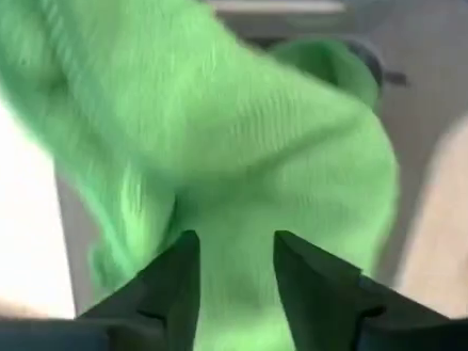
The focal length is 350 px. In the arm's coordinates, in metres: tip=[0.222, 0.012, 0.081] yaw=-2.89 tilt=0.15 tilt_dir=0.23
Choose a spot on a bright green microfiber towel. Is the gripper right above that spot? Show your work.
Bright green microfiber towel: pixel (226, 146)
Spot straight below the gripper: (240, 220)
Error right in the picture ~ -0.006 m
Error up in the picture ~ 0.028 m
Picture right, in the arm's axes = (cos(yaw), sin(yaw)) = (cos(-2.89), sin(-2.89)) = (-0.969, -0.249)
Picture up, in the arm's axes = (-sin(yaw), cos(yaw)) = (0.249, -0.969)
Move = error right * picture right + error up * picture up = -0.006 * (-0.969, -0.249) + 0.028 * (0.249, -0.969) = (0.013, -0.026) m
Goal = tip + move = (0.222, 0.012) + (0.013, -0.026) = (0.235, -0.014) m
Distance to move = sqrt(0.013**2 + (-0.026)**2) = 0.029 m
Lined up (within 0.02 m)? 0.029 >= 0.02, so no
